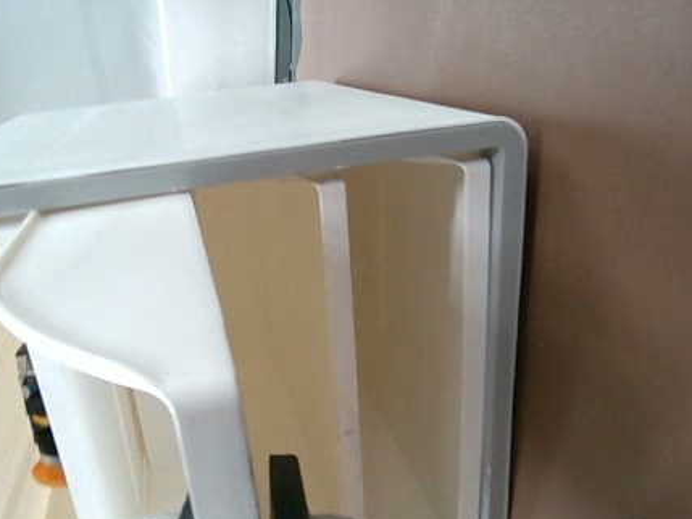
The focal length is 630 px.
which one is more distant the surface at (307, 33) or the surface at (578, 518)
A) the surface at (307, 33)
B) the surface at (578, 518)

A) the surface at (307, 33)

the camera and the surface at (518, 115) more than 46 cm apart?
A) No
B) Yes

A) No

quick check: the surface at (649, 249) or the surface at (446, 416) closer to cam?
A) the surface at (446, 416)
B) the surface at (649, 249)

B) the surface at (649, 249)

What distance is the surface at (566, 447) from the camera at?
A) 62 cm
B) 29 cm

B) 29 cm

